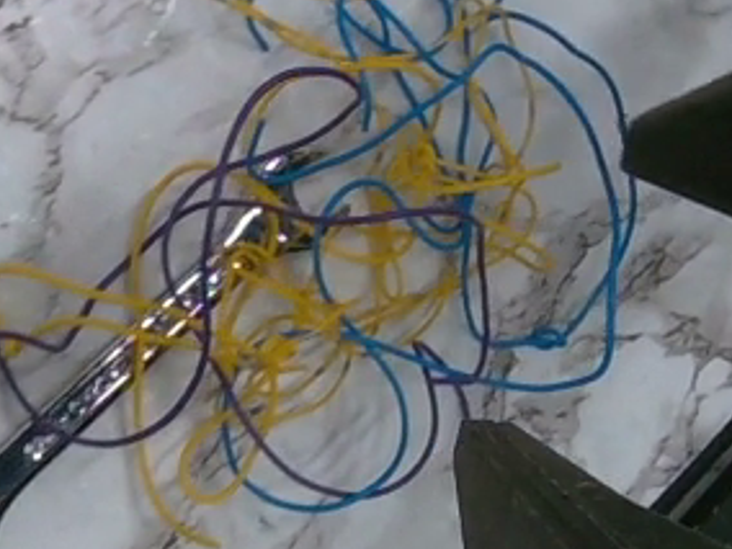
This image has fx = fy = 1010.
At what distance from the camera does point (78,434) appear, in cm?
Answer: Approx. 24.2 cm.
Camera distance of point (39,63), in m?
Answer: Approx. 0.245 m.
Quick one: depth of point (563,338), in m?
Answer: Approx. 0.316 m.
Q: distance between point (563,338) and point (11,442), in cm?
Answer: Approx. 16.8 cm.
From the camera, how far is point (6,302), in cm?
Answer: Approx. 23.8 cm.
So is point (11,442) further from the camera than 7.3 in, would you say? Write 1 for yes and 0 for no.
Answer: 1
